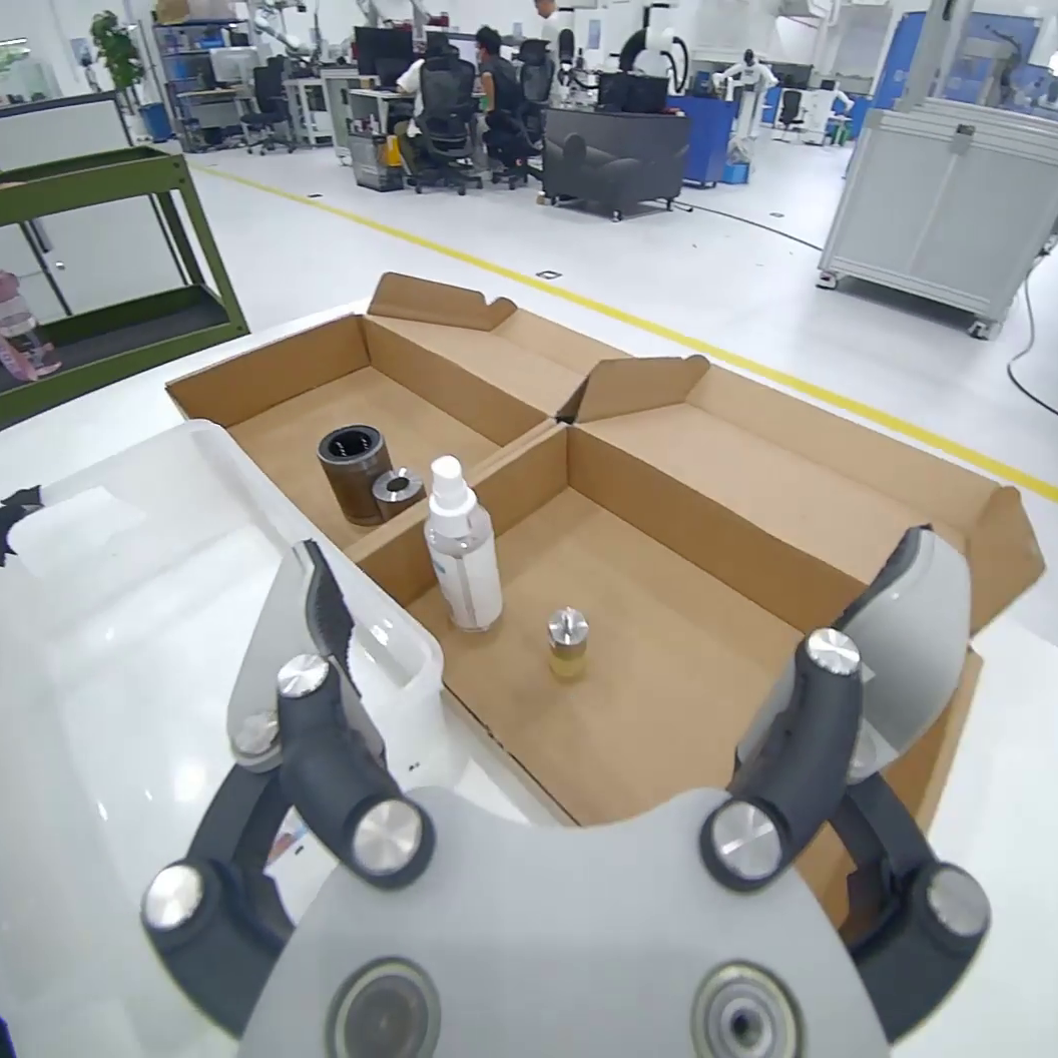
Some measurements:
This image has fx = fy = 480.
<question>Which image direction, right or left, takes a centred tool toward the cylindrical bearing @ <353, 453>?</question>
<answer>left</answer>
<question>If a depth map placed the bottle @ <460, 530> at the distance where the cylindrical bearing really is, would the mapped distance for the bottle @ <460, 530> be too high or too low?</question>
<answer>too high</answer>
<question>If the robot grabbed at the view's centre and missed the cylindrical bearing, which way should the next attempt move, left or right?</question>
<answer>left</answer>
